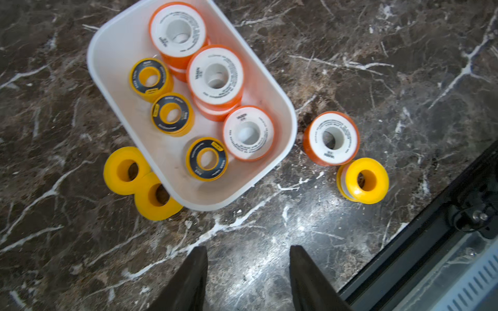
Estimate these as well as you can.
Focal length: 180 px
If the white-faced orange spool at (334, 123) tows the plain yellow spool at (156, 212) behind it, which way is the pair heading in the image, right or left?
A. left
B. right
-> B
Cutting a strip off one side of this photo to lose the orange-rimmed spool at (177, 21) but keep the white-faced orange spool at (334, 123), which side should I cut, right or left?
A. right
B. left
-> B
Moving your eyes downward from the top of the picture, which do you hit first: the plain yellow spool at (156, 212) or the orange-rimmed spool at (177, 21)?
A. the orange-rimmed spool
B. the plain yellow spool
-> A
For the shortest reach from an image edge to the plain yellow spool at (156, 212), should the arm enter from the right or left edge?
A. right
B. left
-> B
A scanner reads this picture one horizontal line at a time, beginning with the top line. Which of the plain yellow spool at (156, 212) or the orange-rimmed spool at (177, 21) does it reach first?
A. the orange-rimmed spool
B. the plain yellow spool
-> A
